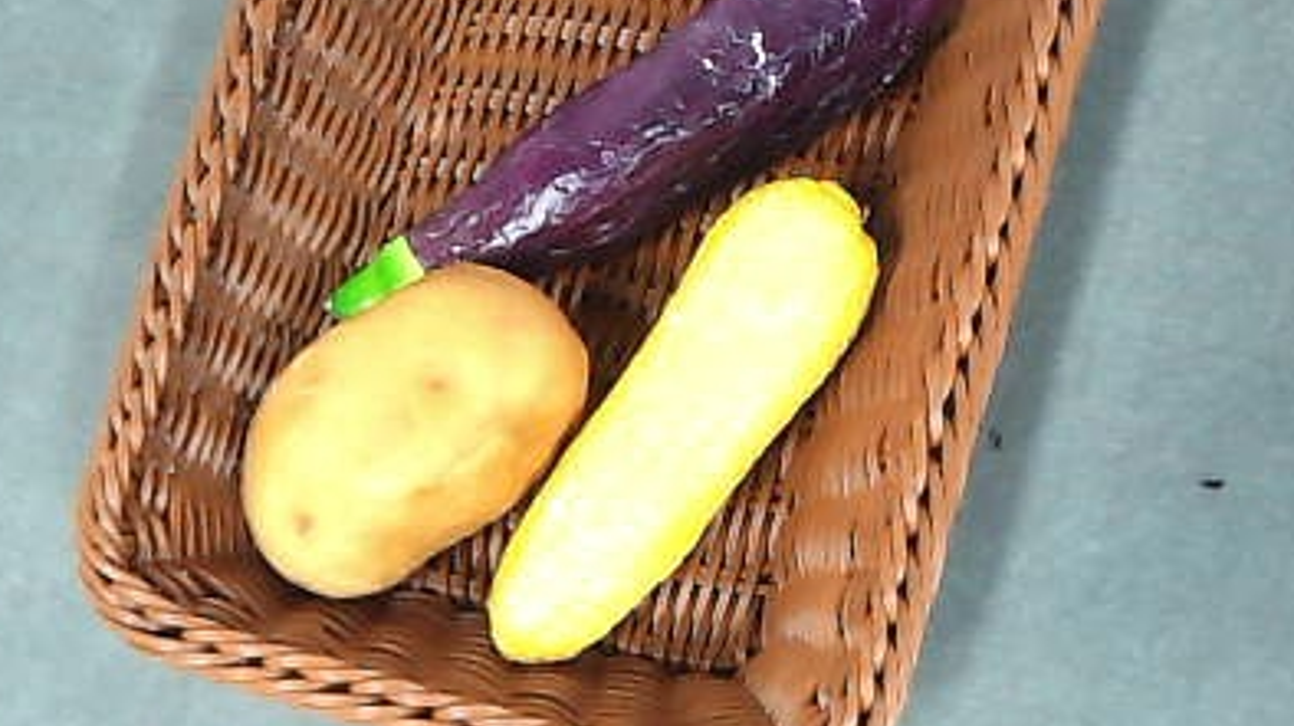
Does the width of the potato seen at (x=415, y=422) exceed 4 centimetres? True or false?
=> True.
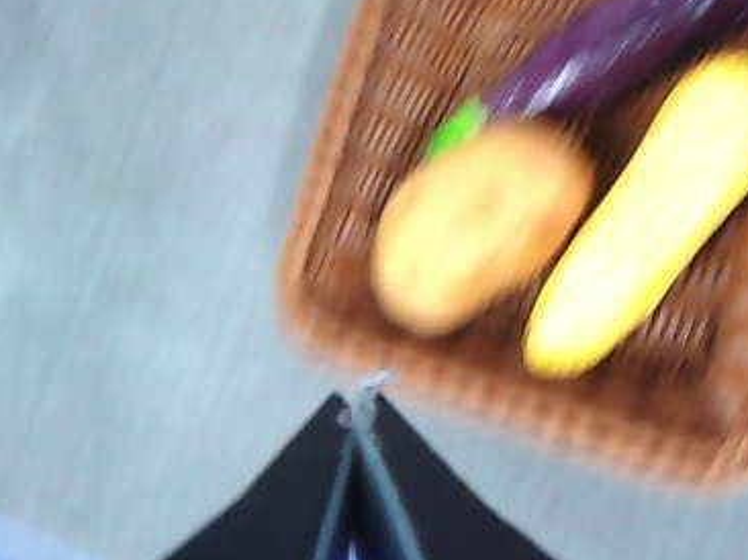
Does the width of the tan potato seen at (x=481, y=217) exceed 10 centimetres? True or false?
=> False.
